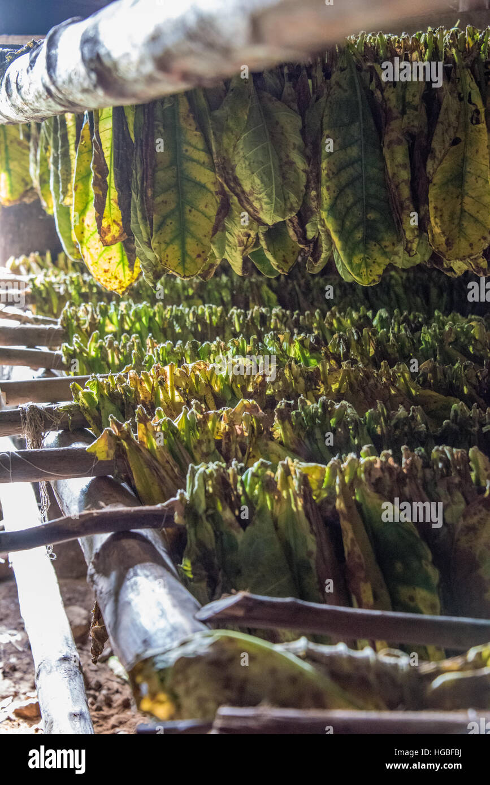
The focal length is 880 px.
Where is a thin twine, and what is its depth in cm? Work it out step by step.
Location: (36, 443)
Opposite edges: (28, 404), (52, 559)
Size in the image = sqrt((52 - 28)^2 + (559 - 404)^2) = 157 px
Real size: about 27.2 cm
Depth = focal length * real size / size in the image = 880 * 27.2 / 157 = 152.5 cm
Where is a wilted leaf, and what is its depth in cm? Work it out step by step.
Location: (86, 227)
Opposite edges: (85, 120), (118, 293)
Size in the image = sqrt((118 - 85)^2 + (293 - 120)^2) = 176 px
Real size: about 33.9 cm
Depth = focal length * real size / size in the image = 880 * 33.9 / 176 = 169.5 cm
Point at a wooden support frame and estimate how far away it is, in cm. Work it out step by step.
Location: (127, 570)
Opposite edges: (61, 433), (165, 650)
Size in the image = sqrt((165 - 61)^2 + (650 - 433)^2) = 241 px
Real size: about 28.7 cm
Depth = focal length * real size / size in the image = 880 * 28.7 / 241 = 104.8 cm
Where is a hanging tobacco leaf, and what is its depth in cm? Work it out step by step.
Location: (356, 180)
Opposite edges: (344, 52), (367, 283)
Size in the image = sqrt((367 - 344)^2 + (283 - 52)^2) = 232 px
Real size: about 38.5 cm
Depth = focal length * real size / size in the image = 880 * 38.5 / 232 = 146.0 cm
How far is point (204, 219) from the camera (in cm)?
151.9
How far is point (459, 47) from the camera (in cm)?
147.8
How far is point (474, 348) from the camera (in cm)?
163.4
